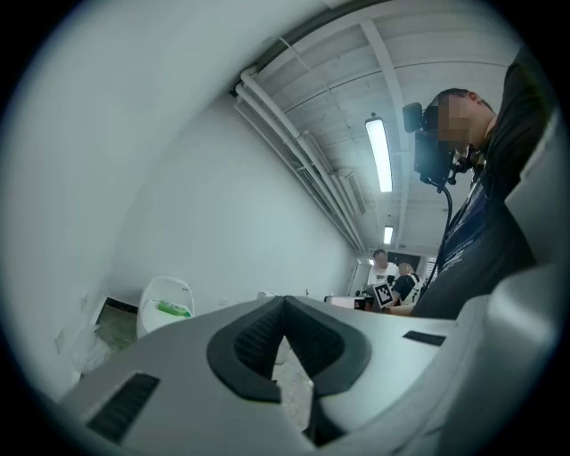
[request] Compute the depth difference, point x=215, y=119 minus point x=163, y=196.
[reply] 0.38 metres
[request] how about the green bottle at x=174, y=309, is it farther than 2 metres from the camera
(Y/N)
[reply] N
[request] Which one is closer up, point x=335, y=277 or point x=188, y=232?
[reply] point x=188, y=232
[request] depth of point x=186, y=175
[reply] 1.48 metres
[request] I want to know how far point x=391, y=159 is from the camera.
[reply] 2.11 metres
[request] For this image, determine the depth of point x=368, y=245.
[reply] 5.63 metres
